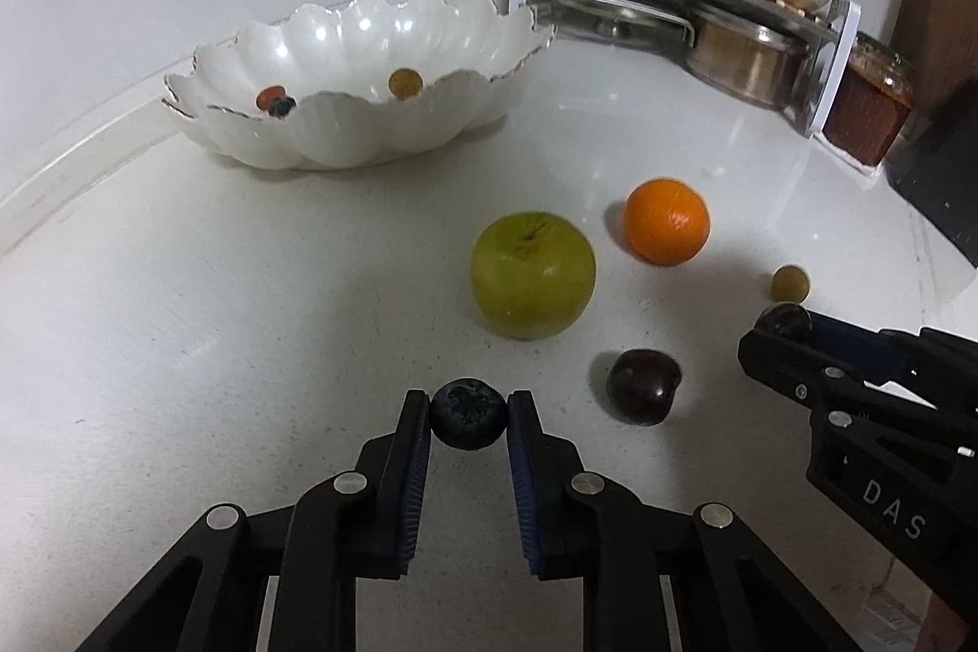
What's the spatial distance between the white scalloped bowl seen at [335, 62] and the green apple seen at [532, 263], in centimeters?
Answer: 32.7
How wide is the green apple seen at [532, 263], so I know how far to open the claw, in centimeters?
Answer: 4.6
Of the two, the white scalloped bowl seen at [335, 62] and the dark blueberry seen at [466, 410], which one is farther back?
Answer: white scalloped bowl
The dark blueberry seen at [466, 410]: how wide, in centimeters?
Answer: 2.1
